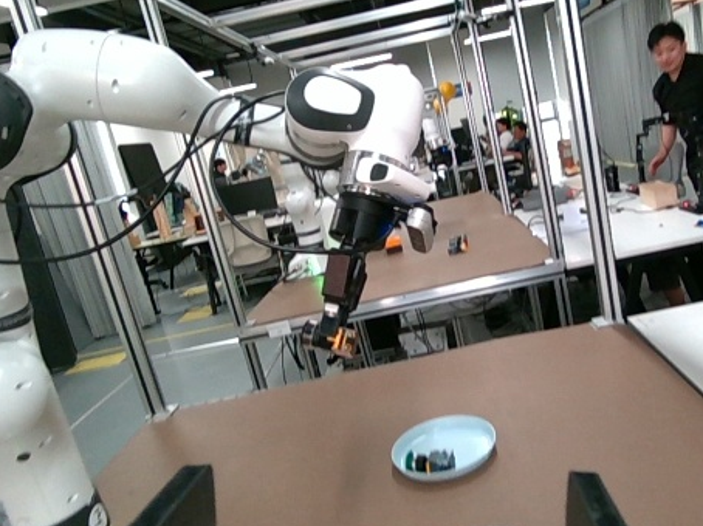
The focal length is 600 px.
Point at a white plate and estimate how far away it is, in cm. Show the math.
Position in the image: (468, 437)
Edges: (394, 463), (494, 434)
Size in pixels = sqrt((494 - 394)^2 + (463 - 434)^2) = 104 px
Physical size: about 17.7 cm
Distance from the camera = focal length * physical size / size in pixels = 600 * 17.7 / 104 = 102.1 cm
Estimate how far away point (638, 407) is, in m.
1.06
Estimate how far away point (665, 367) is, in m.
1.19
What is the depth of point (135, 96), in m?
0.67
